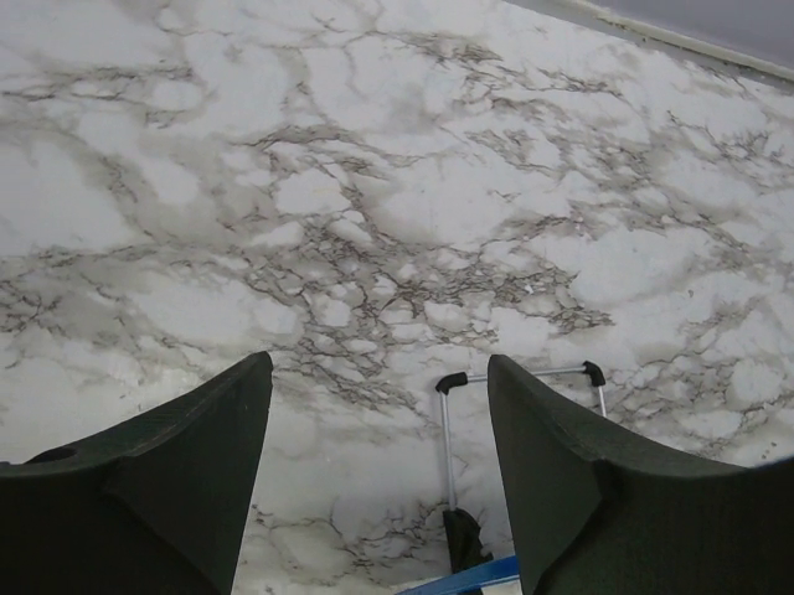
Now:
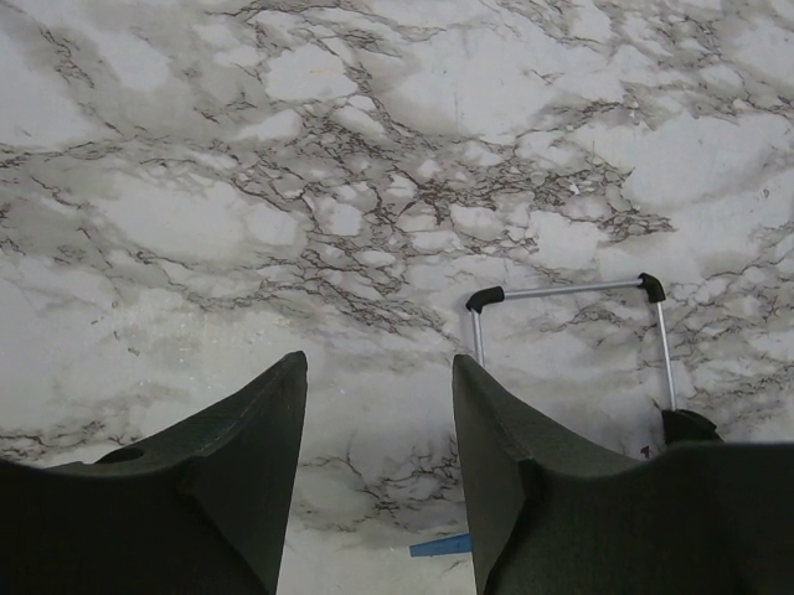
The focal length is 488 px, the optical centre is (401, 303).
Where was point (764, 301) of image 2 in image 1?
[691, 386]
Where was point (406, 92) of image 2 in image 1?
[390, 208]
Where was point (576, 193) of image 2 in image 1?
[530, 293]
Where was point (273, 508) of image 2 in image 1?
on the gripper
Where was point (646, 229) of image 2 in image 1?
[590, 323]
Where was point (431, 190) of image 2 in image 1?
[408, 289]
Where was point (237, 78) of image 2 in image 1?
[253, 196]
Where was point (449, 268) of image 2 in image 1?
[422, 355]
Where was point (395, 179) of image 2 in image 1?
[379, 279]
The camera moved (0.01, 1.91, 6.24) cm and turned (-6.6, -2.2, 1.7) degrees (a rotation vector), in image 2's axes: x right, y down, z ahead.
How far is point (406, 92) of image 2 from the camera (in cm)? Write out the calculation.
Match in image 1: (390, 208)
Lens distortion: small
Corrected for the turn = (390, 208) rotated by (6.6, 2.2, -1.7) degrees = (405, 148)
Parallax in y = 148 - 92 = 56 px
Pixels from centre = 148 - 303 = -155 px
Depth = (focal length * move down - pixels from centre * move ahead) / parallax = (488 * 1.91 - (-155) * 6.24) / 56 = (932.08 - (-967.2)) / 56 = 1899.28 / 56 = 33.9 cm
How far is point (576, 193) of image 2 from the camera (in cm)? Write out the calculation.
Match in image 1: (530, 293)
Lens distortion: small
Corrected for the turn = (530, 293) rotated by (6.6, 2.2, -1.7) degrees = (550, 232)
Parallax in y = 232 - 193 = 39 px
Pixels from centre = 232 - 303 = -71 px
Depth = (focal length * move down - pixels from centre * move ahead) / parallax = (488 * 1.91 - (-71) * 6.24) / 39 = (932.08 - (-443.04)) / 39 = 1375.12 / 39 = 35.3 cm
